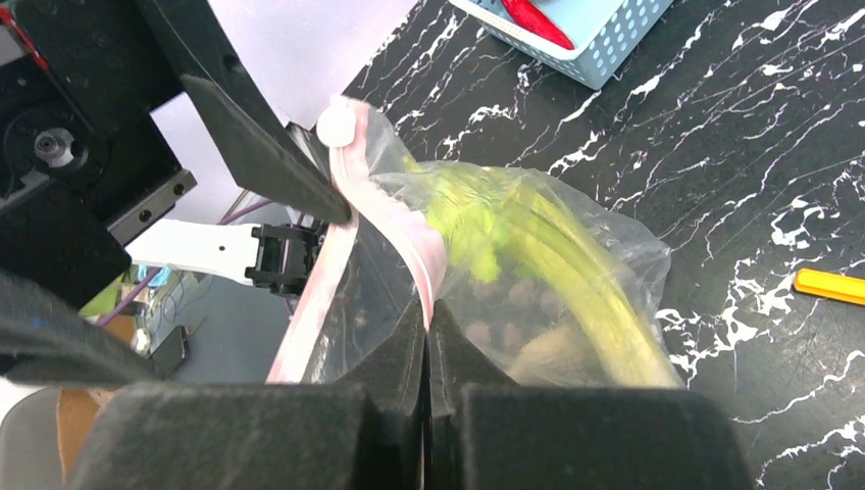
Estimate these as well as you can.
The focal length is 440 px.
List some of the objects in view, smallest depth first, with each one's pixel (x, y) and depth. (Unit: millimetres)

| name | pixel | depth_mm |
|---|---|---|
| yellow plastic handle | [838, 287] | 317 |
| blue plastic basket | [603, 33] | 409 |

